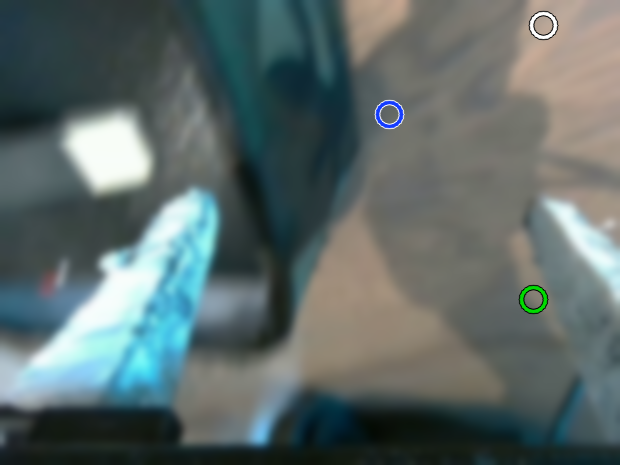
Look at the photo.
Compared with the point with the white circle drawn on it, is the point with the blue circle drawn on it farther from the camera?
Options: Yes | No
Yes
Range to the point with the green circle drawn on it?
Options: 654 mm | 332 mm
332 mm
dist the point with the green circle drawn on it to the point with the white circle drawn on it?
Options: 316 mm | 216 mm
216 mm
